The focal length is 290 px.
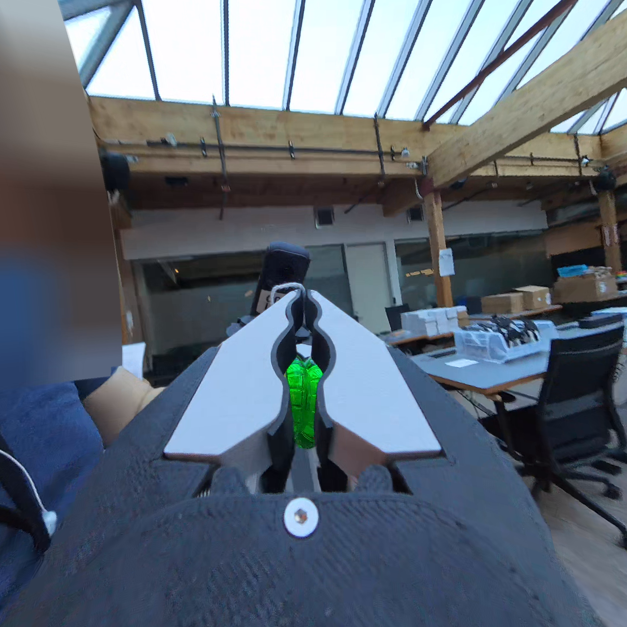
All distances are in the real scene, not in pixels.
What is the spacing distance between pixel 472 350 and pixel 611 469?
1.15 m

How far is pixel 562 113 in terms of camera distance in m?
3.12

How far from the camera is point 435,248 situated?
4.98m

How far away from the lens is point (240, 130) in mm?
3841

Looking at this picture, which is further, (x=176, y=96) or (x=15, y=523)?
(x=176, y=96)

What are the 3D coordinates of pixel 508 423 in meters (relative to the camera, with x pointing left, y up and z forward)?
(-1.086, -0.622, 1.647)

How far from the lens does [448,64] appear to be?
14.262ft

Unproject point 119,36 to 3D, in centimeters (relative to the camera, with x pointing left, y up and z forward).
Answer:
(205.5, 291.2, 304.5)

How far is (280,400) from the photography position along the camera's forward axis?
0.08m

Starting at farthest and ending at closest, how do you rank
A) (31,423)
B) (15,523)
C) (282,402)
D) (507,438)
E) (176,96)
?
(176,96) → (507,438) → (31,423) → (15,523) → (282,402)

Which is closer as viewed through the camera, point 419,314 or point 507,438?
point 507,438

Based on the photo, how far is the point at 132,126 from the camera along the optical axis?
3.39 m

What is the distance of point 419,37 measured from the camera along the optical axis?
4015 millimetres

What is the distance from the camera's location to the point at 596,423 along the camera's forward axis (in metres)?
1.49

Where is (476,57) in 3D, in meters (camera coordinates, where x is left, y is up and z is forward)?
(-2.490, 3.889, 4.539)

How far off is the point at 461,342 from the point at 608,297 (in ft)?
15.86

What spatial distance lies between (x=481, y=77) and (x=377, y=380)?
5.33 meters

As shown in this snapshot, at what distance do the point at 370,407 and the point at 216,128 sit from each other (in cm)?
453.8

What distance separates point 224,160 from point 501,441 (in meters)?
4.05

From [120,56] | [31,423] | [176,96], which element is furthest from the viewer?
[176,96]

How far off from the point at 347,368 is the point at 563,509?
90.36 inches

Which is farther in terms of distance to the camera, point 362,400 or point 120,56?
point 120,56

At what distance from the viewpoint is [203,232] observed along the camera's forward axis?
16.027 feet
